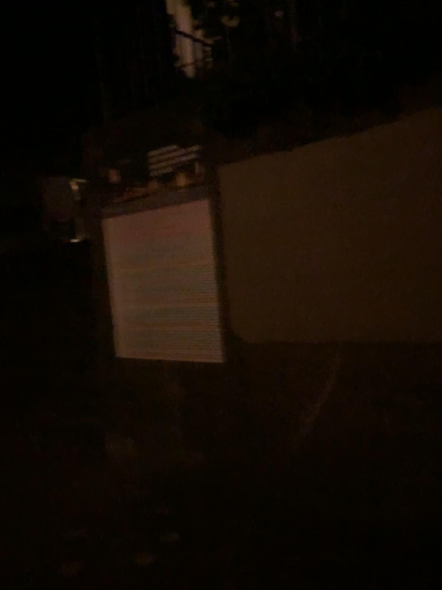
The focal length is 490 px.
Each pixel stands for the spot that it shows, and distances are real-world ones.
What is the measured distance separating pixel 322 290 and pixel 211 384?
865 mm

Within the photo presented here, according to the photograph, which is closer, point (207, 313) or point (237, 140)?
point (237, 140)

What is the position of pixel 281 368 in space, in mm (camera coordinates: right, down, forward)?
(307, 404, 2494)

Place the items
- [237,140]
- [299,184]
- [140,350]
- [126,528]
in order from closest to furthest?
[299,184], [237,140], [126,528], [140,350]

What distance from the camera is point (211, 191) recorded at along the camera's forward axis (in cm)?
265

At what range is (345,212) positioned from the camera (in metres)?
2.23

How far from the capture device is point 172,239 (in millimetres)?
2834

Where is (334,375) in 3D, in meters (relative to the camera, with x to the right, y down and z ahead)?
(0.54, 0.41, 2.33)

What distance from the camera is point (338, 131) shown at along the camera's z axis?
2.22m

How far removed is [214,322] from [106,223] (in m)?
1.00

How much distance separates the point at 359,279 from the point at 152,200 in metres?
1.31

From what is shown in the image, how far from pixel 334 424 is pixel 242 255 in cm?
95

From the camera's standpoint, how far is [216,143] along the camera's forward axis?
8.52ft

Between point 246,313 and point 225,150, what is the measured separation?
0.86 m

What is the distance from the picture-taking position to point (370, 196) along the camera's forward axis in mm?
2158

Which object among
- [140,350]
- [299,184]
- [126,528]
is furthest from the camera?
[140,350]

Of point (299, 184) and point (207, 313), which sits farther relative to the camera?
point (207, 313)

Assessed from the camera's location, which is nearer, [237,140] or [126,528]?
[237,140]

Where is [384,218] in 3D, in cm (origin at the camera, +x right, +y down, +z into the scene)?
(71, -30, 213)

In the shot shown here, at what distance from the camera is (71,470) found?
3.56 metres

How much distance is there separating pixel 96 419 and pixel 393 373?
208cm

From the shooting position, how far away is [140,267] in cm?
300

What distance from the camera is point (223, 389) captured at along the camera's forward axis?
2.72 meters
